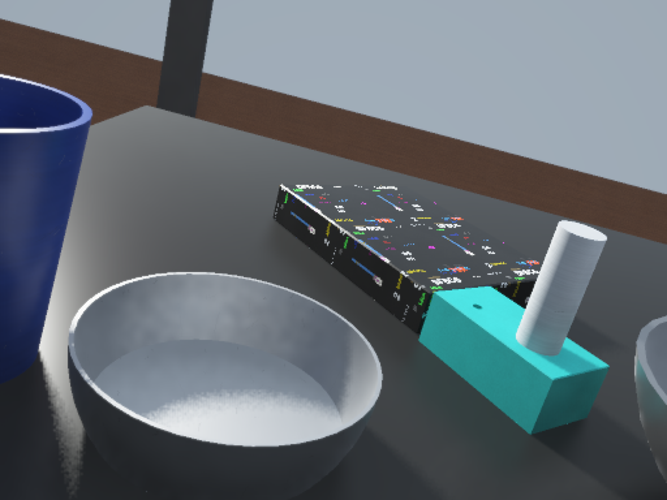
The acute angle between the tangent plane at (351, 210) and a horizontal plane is 0 deg.
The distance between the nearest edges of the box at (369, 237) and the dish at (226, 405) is 7.6 centimetres.
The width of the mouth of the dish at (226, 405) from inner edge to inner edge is 10.5 centimetres.
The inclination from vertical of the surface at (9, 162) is 7 deg.
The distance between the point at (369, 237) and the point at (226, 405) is 16.4 centimetres.
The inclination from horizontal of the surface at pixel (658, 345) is 72 deg.
